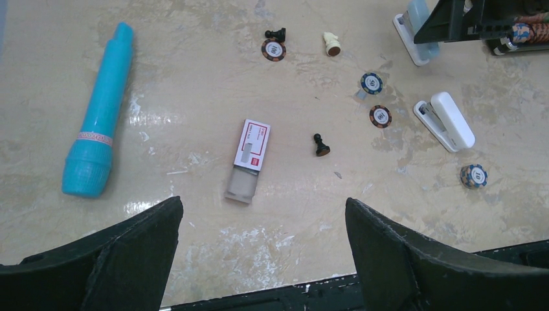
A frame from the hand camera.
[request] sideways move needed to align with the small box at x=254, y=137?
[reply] Left: 0.025 m.
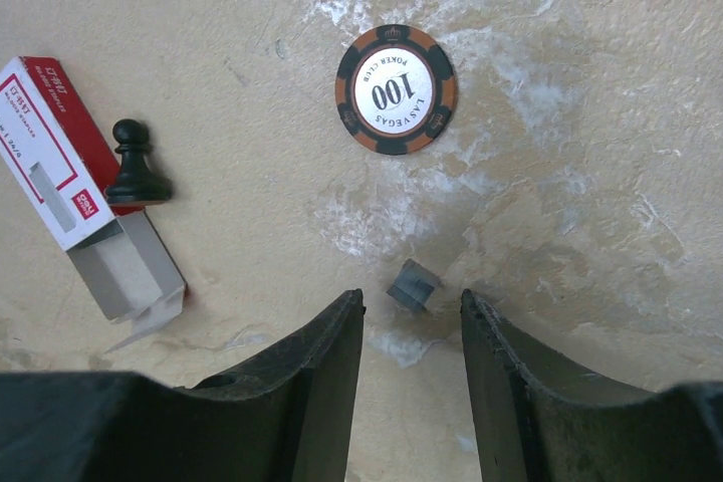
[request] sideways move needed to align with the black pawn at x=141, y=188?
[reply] Left: 0.100 m.
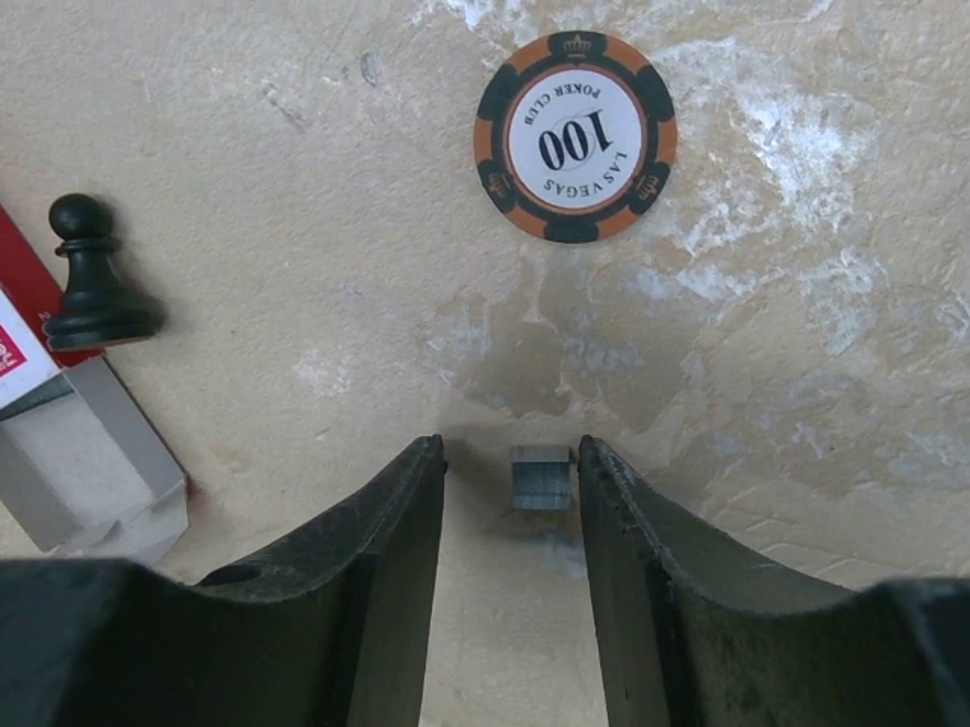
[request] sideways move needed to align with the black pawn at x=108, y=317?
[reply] Left: 0.083 m.
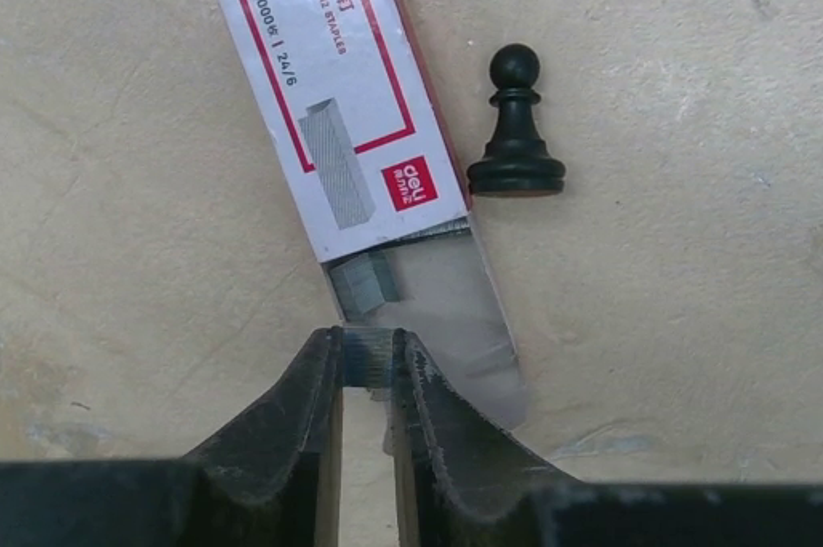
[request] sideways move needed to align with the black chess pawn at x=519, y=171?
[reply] Right: 0.032 m.
